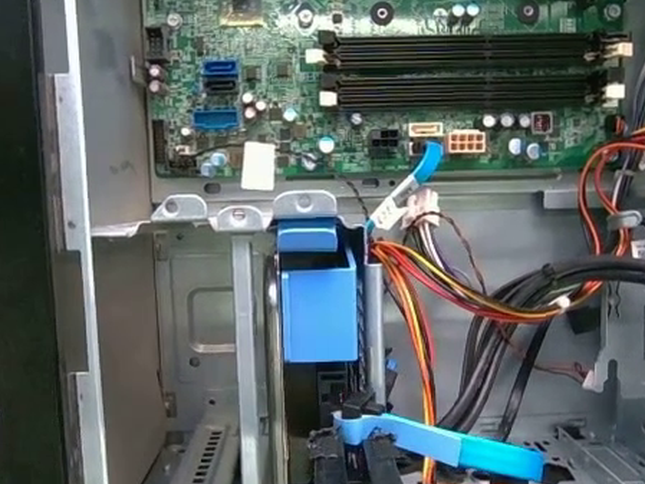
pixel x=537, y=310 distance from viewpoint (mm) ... 258
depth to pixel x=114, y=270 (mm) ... 237
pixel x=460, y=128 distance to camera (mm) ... 294
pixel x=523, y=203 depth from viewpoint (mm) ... 311
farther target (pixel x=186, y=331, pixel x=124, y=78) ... pixel x=186, y=331
